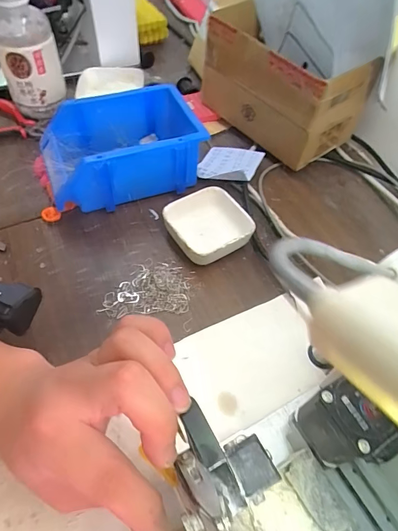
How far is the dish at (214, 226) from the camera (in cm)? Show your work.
Endpoints: (174, 241), (241, 206)
Real span ≈ 8.5 cm
Span in pixels = √((241 - 174)² + (241 - 206)²) = 76 px
Focal length ≈ 370 px
Distance = focal length × real span / span in pixels = 370 × 8.5 / 76 = 41.4 cm
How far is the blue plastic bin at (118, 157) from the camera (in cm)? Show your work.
Endpoints: (44, 161), (208, 134)
Real span ≈ 20.6 cm
Span in pixels = √((208 - 44)² + (161 - 134)²) = 166 px
Distance = focal length × real span / span in pixels = 370 × 20.6 / 166 = 45.9 cm
